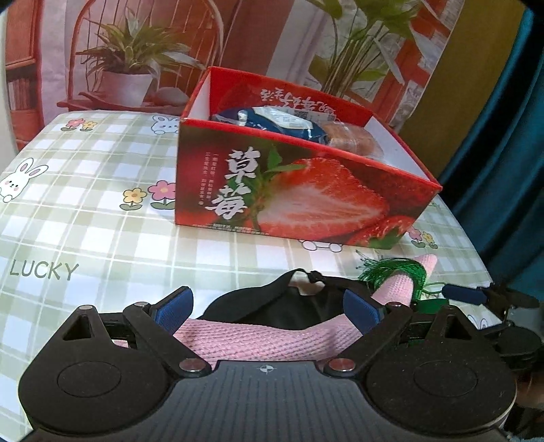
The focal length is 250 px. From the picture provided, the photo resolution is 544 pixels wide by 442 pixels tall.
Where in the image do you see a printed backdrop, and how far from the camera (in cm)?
(135, 50), 39.3 cm

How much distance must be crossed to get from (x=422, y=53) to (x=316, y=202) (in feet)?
1.773

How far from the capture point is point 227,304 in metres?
0.213

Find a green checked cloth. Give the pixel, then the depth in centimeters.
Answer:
[85,210], 23.7 centimeters

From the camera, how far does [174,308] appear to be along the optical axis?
4.23 inches

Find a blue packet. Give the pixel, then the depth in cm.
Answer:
[272, 122], 30.2 cm

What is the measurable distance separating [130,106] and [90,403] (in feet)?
2.033

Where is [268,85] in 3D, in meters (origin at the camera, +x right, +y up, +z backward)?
(0.002, 0.224, -0.356)

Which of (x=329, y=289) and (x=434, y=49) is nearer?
(x=329, y=289)

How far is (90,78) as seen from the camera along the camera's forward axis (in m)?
0.421

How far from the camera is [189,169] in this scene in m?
0.214

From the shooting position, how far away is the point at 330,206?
0.261 metres

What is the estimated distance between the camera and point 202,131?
0.188m

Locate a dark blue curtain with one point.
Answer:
[510, 136]

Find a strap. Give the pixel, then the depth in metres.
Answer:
(272, 306), 0.223 metres

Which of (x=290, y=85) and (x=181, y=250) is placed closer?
(x=181, y=250)

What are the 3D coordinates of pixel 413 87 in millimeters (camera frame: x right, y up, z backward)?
(368, 352, -484)

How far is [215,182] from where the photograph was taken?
0.227 m

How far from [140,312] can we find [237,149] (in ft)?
0.516

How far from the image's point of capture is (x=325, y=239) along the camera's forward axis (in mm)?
302

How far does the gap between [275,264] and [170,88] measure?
47.2cm

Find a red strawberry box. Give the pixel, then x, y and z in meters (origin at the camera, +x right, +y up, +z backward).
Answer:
(306, 190), at (0.038, 0.036, -0.242)

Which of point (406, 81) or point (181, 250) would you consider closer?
point (181, 250)
